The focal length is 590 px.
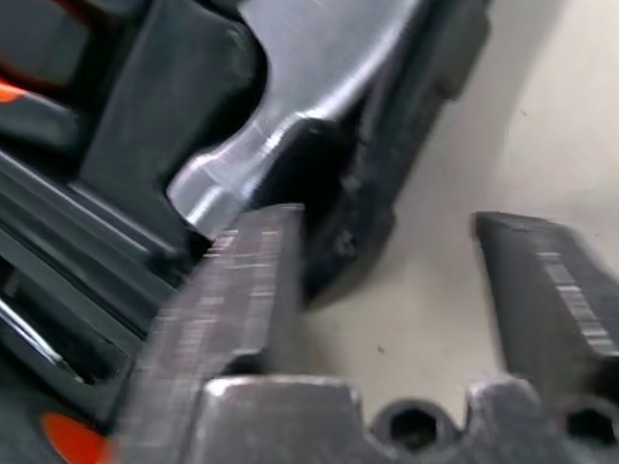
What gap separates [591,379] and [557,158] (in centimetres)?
6.9

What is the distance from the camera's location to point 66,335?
0.511 feet

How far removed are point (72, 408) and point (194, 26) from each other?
10.1 cm

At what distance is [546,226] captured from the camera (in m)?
0.091

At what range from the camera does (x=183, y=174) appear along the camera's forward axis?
0.121m

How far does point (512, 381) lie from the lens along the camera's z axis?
59 mm

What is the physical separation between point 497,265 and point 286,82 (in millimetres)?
52

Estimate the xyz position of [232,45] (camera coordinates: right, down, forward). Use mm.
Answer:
(-15, -38, 118)

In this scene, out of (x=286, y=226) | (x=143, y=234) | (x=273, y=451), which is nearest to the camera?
(x=273, y=451)

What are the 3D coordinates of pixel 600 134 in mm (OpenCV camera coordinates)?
(61, -20, 118)

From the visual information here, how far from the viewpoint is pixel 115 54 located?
13.7 centimetres

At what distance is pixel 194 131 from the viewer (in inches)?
4.87

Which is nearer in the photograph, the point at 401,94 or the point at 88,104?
the point at 401,94

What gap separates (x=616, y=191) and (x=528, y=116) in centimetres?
2.4

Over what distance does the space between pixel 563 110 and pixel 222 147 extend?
0.072m

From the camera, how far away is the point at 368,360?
13.6 cm

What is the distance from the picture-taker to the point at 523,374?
81mm

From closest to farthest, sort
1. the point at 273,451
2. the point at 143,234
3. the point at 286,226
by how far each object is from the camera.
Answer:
the point at 273,451 → the point at 286,226 → the point at 143,234

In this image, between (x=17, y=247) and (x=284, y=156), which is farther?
(x=17, y=247)

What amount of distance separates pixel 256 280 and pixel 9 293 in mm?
117

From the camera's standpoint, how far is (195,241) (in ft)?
0.405

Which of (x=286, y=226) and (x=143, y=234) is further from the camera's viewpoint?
(x=143, y=234)

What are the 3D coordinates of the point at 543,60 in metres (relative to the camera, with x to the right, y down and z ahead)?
(0.051, -0.038, 0.124)
